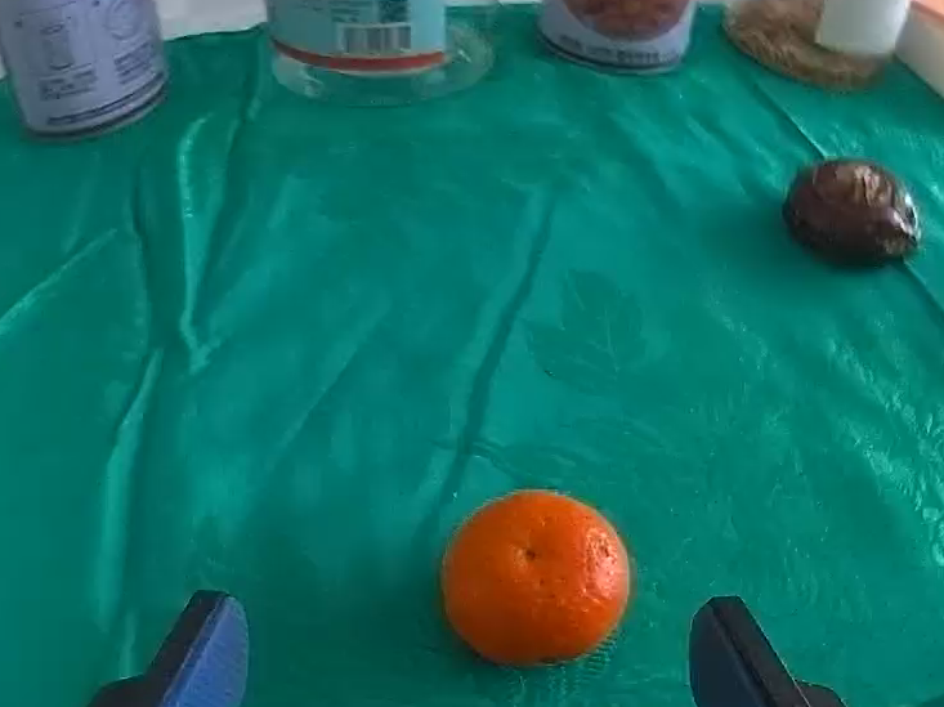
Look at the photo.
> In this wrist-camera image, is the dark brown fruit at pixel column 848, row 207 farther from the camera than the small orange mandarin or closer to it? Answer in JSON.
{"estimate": "farther"}
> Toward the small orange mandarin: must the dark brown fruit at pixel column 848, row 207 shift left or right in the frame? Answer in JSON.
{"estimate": "left"}
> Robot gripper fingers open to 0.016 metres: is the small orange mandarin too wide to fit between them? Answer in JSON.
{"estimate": true}
